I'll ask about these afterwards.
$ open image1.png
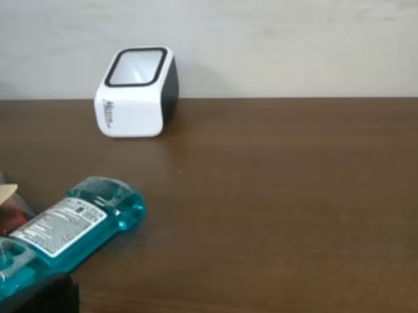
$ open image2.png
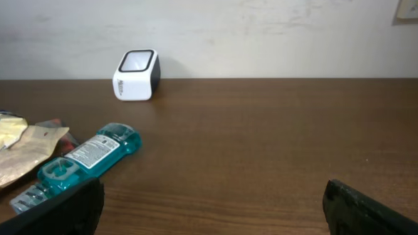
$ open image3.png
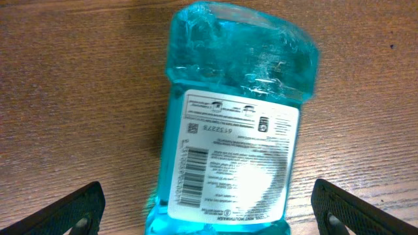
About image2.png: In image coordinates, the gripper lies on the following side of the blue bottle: right.
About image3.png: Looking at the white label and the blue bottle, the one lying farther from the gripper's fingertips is the blue bottle.
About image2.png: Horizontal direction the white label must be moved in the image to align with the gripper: right.
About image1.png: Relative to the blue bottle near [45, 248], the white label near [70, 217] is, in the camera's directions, 0.6 cm right, 1.9 cm up and 2.8 cm forward.
